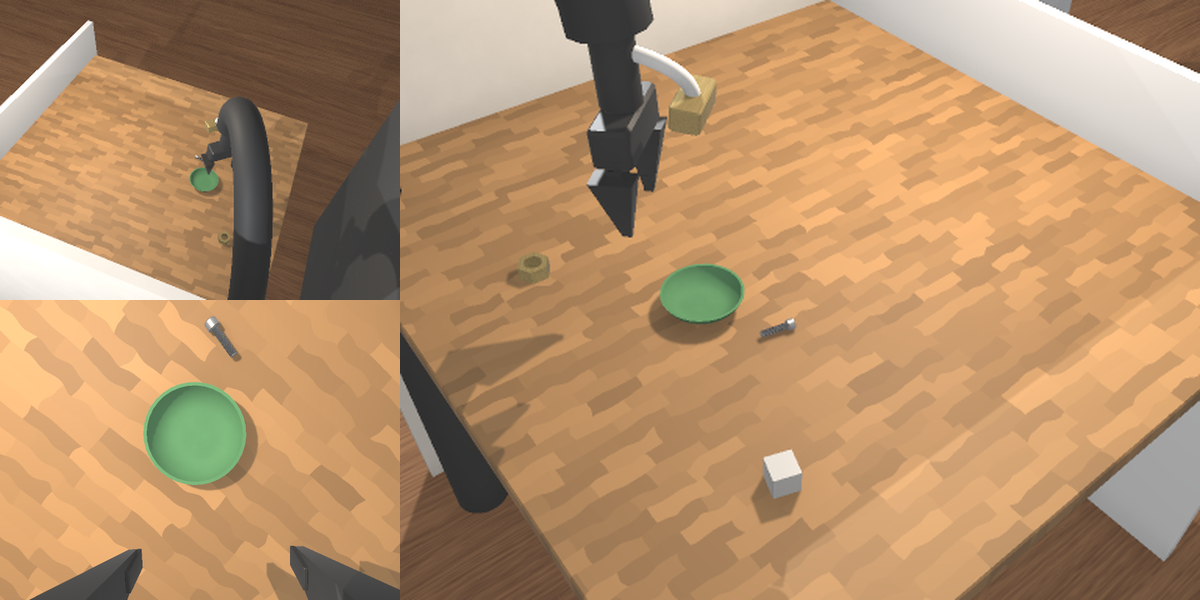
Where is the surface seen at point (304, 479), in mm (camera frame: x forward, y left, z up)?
(251, -106, -30)

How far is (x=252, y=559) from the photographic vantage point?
10.26 inches

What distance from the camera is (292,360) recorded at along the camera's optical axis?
0.241 m

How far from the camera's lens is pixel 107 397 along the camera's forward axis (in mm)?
252

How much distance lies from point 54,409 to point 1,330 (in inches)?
3.44

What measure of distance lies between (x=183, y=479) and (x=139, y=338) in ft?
0.462

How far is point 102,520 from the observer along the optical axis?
0.864 feet

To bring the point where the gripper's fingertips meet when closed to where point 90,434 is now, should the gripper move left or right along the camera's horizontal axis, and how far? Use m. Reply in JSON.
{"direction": "left", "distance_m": 0.115}

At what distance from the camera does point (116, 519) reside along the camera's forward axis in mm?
263

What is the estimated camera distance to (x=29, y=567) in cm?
27.1

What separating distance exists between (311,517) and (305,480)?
0.039m

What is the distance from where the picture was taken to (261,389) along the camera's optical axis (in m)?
0.244

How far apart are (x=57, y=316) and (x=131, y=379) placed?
0.296ft

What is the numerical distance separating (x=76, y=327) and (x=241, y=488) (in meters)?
0.222

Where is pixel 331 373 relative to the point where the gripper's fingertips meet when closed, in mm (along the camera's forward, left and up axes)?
(121, -121, 124)

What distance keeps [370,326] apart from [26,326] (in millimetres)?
329

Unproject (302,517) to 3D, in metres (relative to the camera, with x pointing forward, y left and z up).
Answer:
(0.254, -0.104, -0.069)

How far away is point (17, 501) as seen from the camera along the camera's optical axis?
0.265 metres

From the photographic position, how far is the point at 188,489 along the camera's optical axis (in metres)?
0.257

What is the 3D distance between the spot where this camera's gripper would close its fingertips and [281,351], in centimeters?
20.2

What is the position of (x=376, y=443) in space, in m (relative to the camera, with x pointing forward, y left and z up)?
(0.244, -0.176, 0.006)
